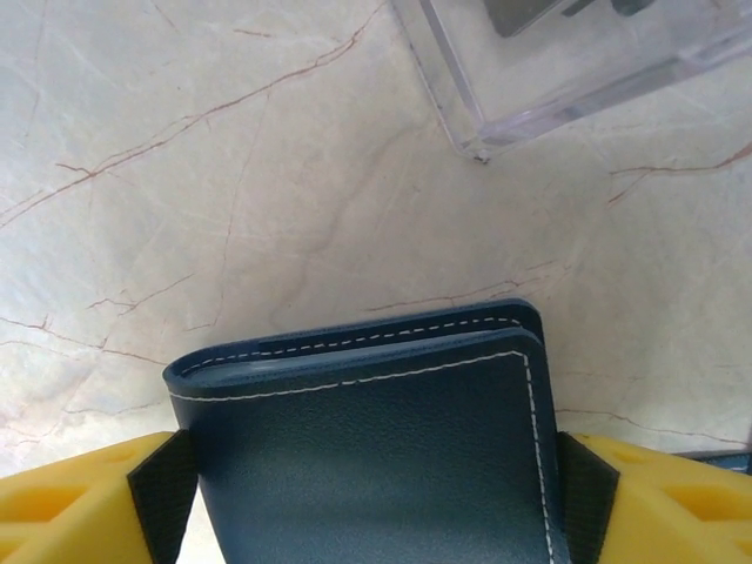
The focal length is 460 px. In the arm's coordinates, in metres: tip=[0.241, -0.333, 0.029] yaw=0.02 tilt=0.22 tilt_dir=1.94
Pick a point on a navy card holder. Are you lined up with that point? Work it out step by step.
Navy card holder: at (376, 447)
Where the gripper would land: (373, 458)
Gap right in the image: about 0.001 m
Gap up in the image: about 0.006 m
Image right, in the arm's axes = (cos(yaw), sin(yaw)) = (cos(0.02), sin(0.02)) = (1.000, 0.020)
Image up, in the arm's axes = (-sin(yaw), cos(yaw)) = (-0.020, 1.000)
Move = gap right * image right + gap up * image up = 0.001 * (1.000, 0.020) + 0.006 * (-0.020, 1.000) = (0.001, 0.006) m
New position = tip + move = (0.241, -0.333) + (0.001, 0.006) = (0.242, -0.327) m
Length of the move = sqrt(0.001^2 + 0.006^2) = 0.006 m
Lined up (within 0.02 m)? 0.006 < 0.02, so yes
